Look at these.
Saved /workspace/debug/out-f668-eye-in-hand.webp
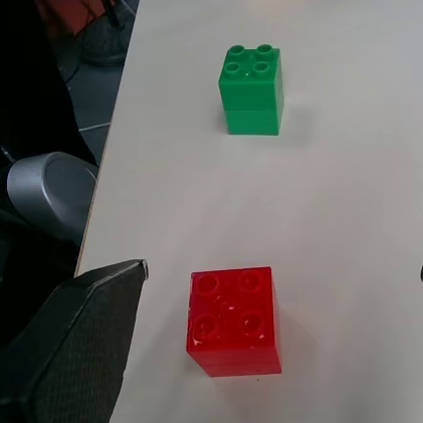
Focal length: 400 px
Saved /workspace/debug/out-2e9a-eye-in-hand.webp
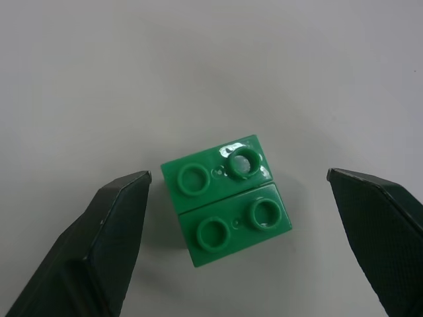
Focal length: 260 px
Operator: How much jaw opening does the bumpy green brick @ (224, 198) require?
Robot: Approx. 1.9 centimetres.
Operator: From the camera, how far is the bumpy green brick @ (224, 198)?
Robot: Approx. 9.5 centimetres.
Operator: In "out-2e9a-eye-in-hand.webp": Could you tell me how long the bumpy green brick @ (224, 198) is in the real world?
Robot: Approx. 3.7 centimetres.
